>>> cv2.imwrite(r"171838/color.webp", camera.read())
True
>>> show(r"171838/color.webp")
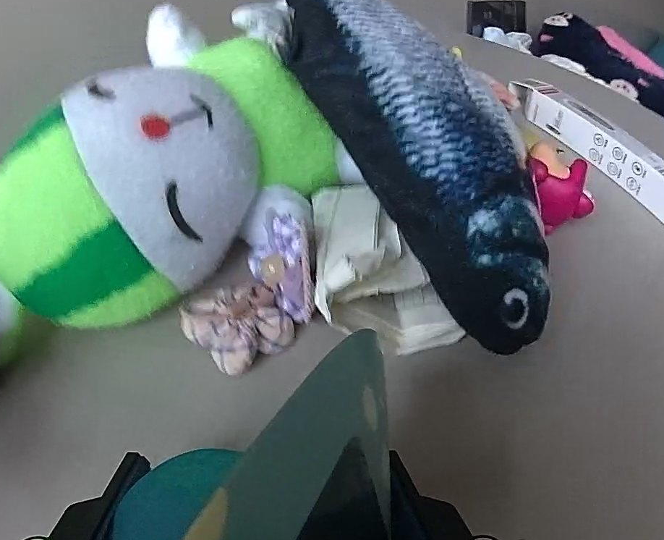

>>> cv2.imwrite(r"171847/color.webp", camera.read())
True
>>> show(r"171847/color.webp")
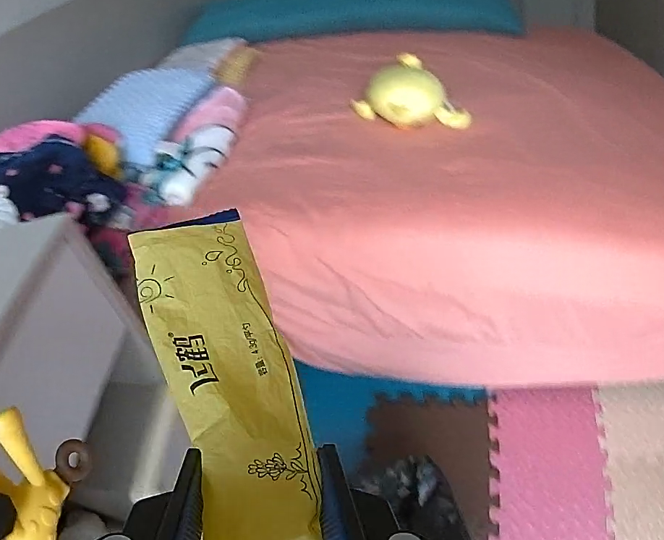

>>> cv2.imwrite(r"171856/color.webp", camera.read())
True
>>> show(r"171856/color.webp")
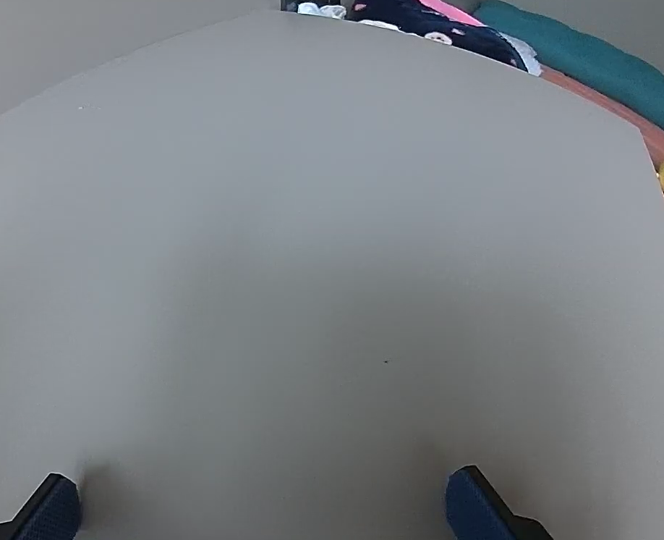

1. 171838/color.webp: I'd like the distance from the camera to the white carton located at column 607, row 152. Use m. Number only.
0.244
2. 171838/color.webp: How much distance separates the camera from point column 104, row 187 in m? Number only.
0.144
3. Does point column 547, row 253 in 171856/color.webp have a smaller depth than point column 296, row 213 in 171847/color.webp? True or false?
True
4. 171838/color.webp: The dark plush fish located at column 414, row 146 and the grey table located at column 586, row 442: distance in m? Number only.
0.119
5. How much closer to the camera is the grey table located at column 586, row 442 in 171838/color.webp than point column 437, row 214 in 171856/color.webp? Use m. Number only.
0.066
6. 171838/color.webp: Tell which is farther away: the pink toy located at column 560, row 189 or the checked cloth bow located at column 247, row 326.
pink toy
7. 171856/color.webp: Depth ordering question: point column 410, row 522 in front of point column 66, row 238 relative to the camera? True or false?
True
